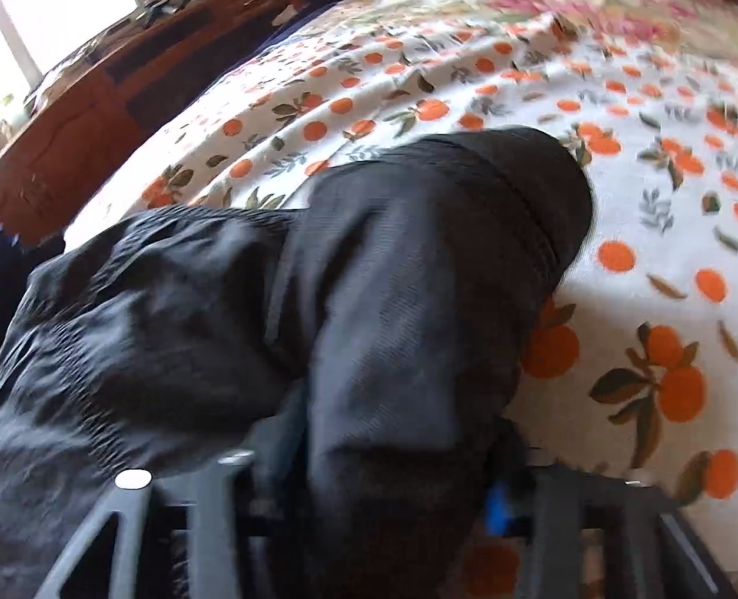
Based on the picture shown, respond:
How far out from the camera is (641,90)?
0.614 feet

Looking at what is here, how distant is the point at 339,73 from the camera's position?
30.5 cm

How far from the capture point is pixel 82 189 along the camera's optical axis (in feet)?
2.548

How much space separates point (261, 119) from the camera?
29.4 cm

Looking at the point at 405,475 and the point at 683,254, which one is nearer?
the point at 405,475

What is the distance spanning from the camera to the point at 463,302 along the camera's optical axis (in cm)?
7.4

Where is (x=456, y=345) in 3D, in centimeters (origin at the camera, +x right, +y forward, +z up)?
(1.8, 7.2, -0.9)

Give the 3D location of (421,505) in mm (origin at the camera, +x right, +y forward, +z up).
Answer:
(10, 65, -42)

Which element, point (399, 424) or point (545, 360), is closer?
point (399, 424)

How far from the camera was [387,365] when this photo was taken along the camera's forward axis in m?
0.074

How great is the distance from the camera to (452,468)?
0.067 metres

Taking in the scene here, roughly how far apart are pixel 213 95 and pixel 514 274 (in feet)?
1.909

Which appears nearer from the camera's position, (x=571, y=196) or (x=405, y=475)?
(x=405, y=475)

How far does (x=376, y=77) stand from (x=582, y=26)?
29.4cm

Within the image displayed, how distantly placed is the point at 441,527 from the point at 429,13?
2.106 feet

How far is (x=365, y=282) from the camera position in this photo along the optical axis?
0.276 feet

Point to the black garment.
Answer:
(283,319)

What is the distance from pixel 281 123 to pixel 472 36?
221mm
